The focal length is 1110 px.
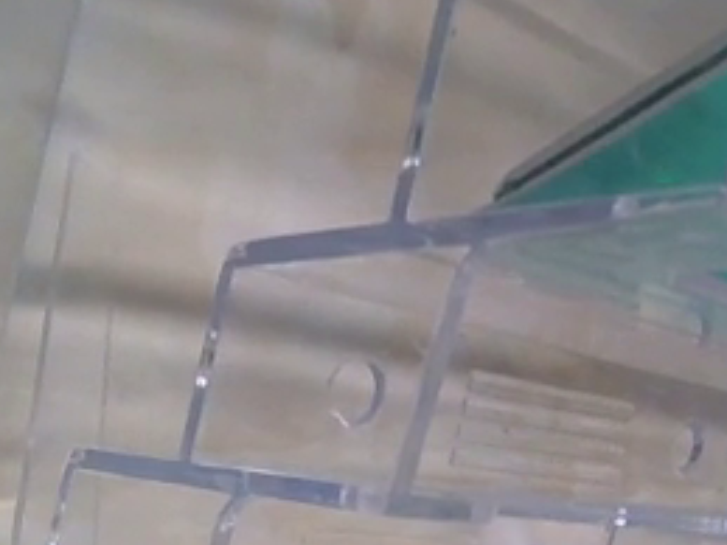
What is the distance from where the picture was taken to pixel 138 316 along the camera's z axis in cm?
15.0

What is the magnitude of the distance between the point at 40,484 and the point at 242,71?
2.44 inches

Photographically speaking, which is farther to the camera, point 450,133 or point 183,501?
point 450,133

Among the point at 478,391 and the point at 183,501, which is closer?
the point at 183,501

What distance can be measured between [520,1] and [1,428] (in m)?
0.108

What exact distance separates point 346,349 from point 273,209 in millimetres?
26

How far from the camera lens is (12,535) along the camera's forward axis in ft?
0.465

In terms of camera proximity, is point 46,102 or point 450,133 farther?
point 450,133

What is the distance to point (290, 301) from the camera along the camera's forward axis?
0.540 feet

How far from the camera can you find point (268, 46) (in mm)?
158

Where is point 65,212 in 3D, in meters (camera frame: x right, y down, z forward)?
(-0.038, -0.007, 0.141)

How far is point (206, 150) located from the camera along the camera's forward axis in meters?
0.153

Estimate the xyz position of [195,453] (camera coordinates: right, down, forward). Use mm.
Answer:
(-24, 26, 157)

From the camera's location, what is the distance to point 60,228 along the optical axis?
141 millimetres

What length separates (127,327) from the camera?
0.149 m

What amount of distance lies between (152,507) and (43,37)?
2.53 inches

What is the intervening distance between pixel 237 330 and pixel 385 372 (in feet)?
0.096

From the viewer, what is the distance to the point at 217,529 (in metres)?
0.161

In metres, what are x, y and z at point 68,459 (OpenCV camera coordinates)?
(-0.039, 0.025, 0.145)

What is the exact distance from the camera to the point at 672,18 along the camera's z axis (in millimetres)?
213
